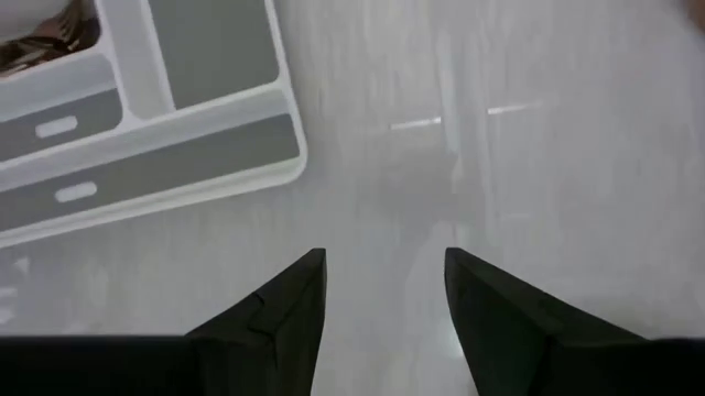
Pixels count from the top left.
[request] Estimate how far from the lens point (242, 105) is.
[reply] Approx. 25.0 cm
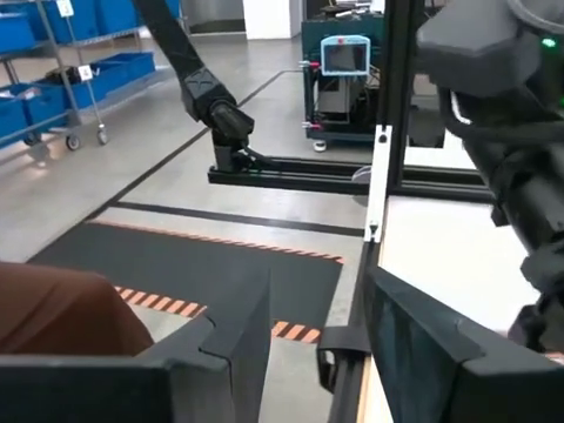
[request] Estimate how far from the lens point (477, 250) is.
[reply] Approx. 42.4 cm
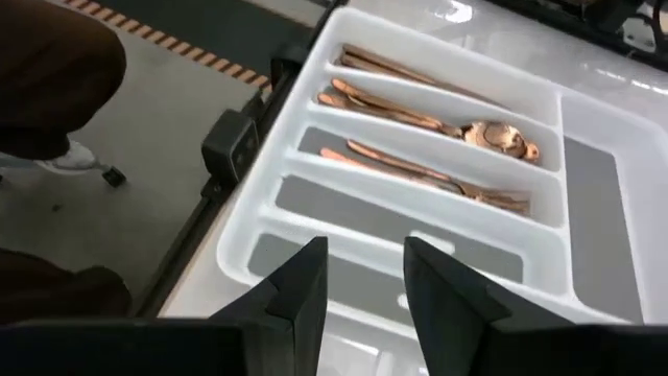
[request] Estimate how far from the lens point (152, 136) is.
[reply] Approx. 123.8 cm
